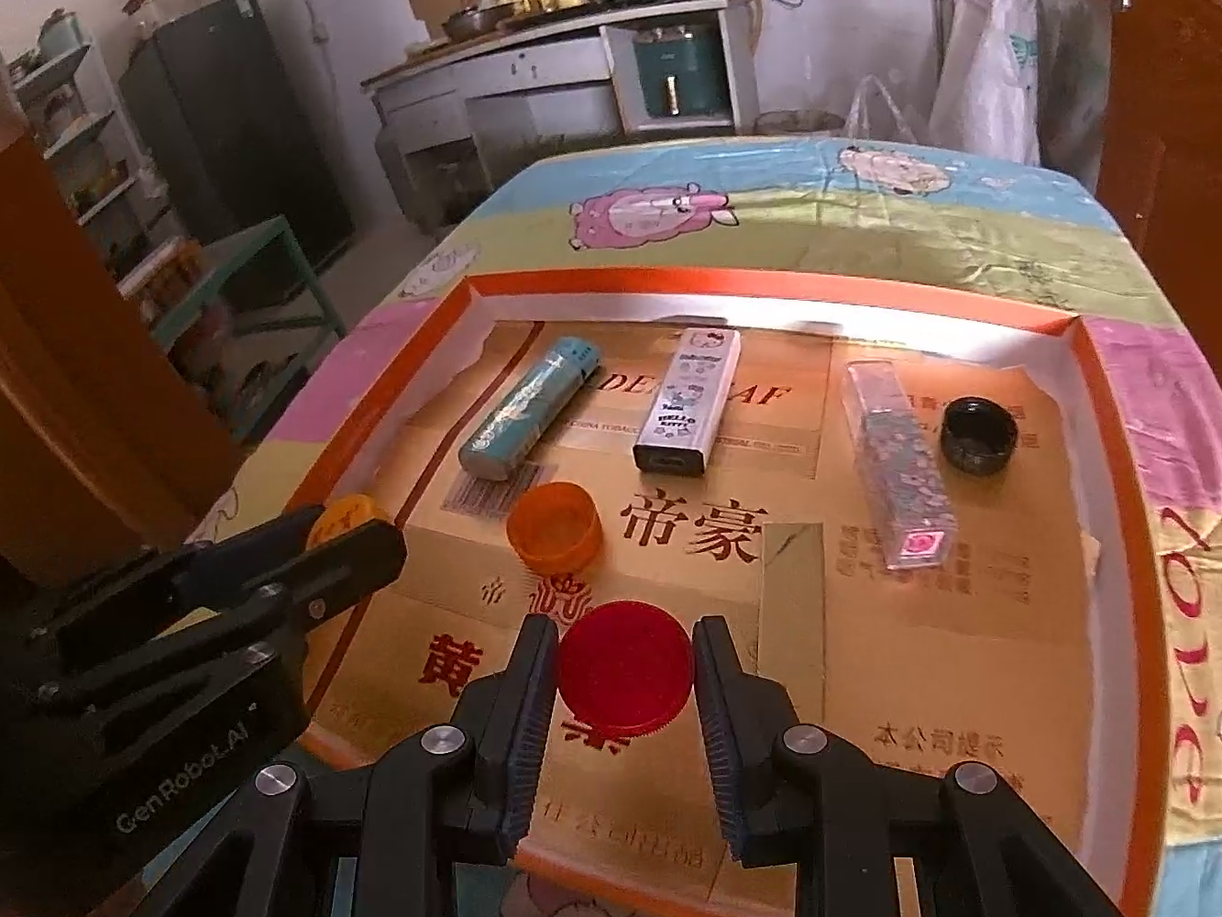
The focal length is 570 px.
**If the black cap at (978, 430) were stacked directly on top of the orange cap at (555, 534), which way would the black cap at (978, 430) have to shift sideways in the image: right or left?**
left

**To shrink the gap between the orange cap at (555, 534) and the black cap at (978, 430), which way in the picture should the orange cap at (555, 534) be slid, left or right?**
right

